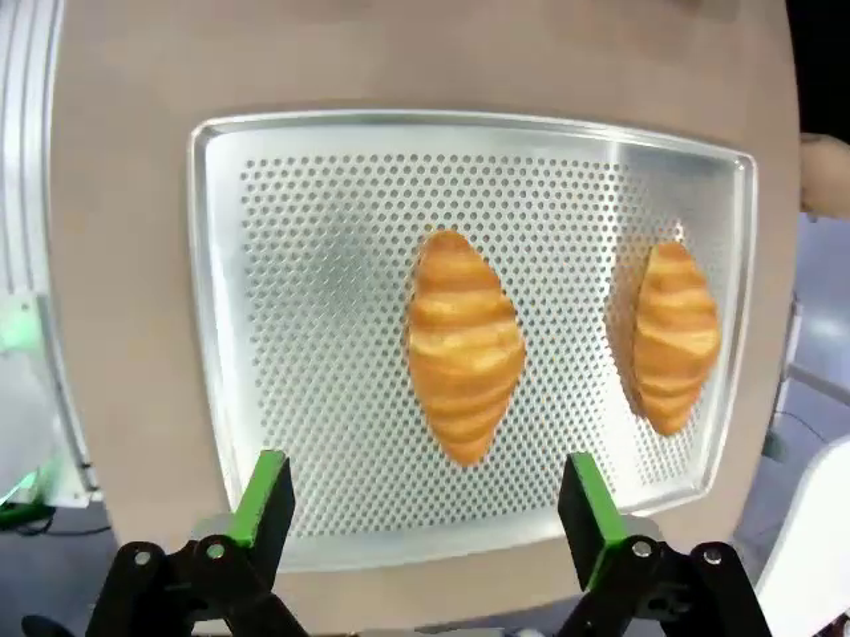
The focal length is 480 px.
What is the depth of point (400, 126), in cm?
26.7
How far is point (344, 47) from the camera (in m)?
0.251
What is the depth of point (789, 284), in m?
0.356
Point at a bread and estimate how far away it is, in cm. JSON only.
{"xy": [465, 339], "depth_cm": 25.9}
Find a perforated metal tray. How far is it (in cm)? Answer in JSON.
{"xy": [314, 206], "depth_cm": 27.0}
